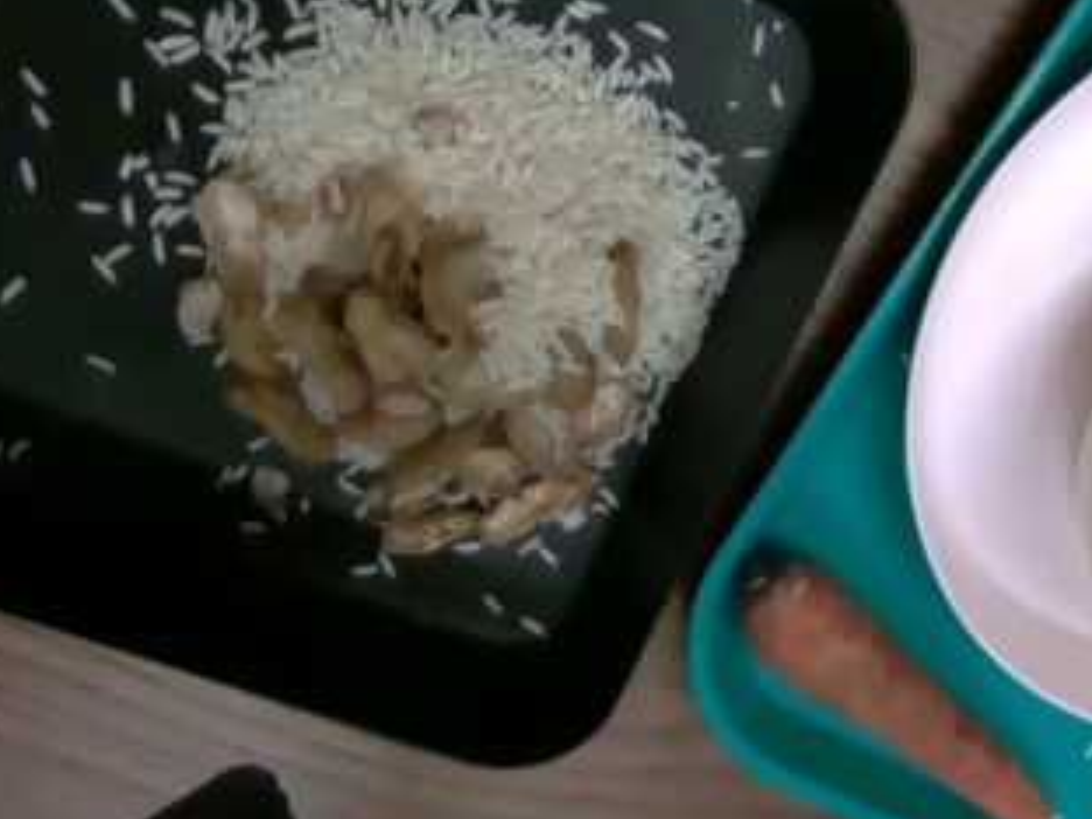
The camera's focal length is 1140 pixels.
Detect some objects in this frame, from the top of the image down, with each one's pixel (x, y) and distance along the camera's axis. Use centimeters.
brown bean: [229, 215]; 24.0 cm
brown bean: [197, 316]; 24.8 cm
brown bean: [299, 323]; 24.4 cm
brown bean: [250, 341]; 24.8 cm
brown bean: [572, 386]; 25.4 cm
brown bean: [274, 404]; 25.2 cm
brown bean: [603, 421]; 26.5 cm
brown bean: [372, 428]; 25.2 cm
brown bean: [540, 435]; 26.0 cm
brown bean: [495, 470]; 26.2 cm
brown bean: [512, 519]; 26.8 cm
brown bean: [425, 533]; 26.9 cm

